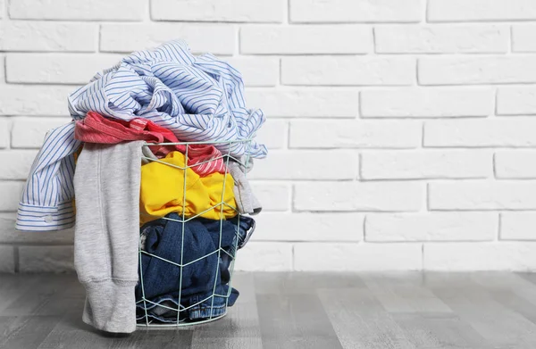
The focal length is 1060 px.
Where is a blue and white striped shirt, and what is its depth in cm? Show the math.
Position in the image: (148, 97)
Edge pixels: (23, 190), (236, 70)
Size in pixels = sqrt((236 - 23)^2 + (190 - 70)^2) = 244 px
True size: about 46.8 cm
Depth = focal length * true size / size in pixels = 1060 * 46.8 / 244 = 203.3 cm
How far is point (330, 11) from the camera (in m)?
2.537
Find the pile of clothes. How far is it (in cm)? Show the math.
Position in the image: (150, 187)
Edge pixels: (129, 332), (171, 43)
Size in pixels = sqrt((171 - 129)^2 + (332 - 43)^2) = 292 px
True size: about 55.6 cm
Depth = focal length * true size / size in pixels = 1060 * 55.6 / 292 = 201.8 cm
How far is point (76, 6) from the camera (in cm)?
251.4
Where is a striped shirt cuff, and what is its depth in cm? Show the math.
Position in the image: (45, 217)
Edge pixels: (17, 219), (73, 215)
Size in pixels = sqrt((73 - 17)^2 + (219 - 215)^2) = 56 px
True size: about 10.9 cm
Depth = focal length * true size / size in pixels = 1060 * 10.9 / 56 = 206.3 cm
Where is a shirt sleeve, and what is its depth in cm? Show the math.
Position in the image: (50, 184)
Edge pixels: (38, 230), (66, 124)
Size in pixels = sqrt((66 - 38)^2 + (230 - 124)^2) = 110 px
True size: about 21.1 cm
Depth = focal length * true size / size in pixels = 1060 * 21.1 / 110 = 203.3 cm
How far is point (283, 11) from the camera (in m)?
2.535
